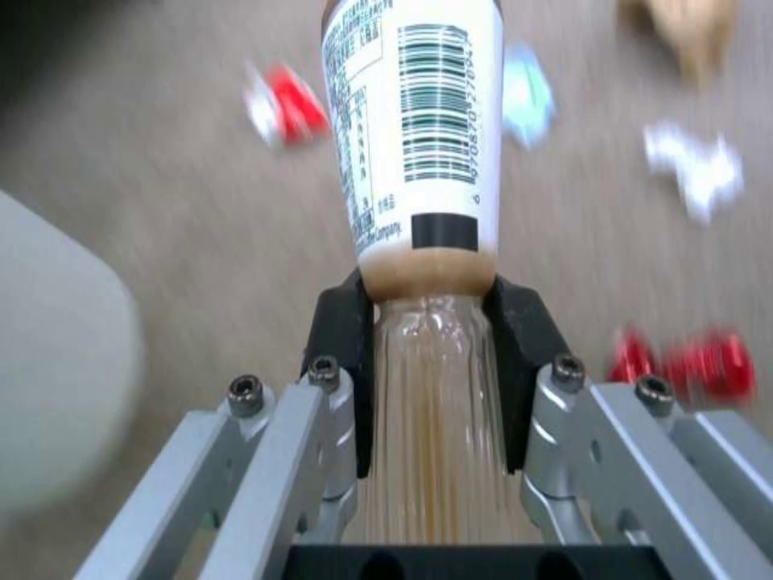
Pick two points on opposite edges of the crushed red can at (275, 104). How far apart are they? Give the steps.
Actual size: about 13.3 cm
Edge pixels: (248, 114), (314, 92)
Size in the image = sqrt((314 - 248)^2 + (114 - 92)^2) = 70 px
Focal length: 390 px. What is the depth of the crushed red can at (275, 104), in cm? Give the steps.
Distance = focal length * actual size / size in the image = 390 * 13.3 / 70 = 74.1 cm
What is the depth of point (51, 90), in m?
0.887
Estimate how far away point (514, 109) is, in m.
0.625
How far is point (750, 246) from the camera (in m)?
0.473
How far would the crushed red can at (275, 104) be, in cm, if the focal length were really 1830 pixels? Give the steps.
Distance = focal length * actual size / size in the image = 1830 * 13.3 / 70 = 347.7 cm
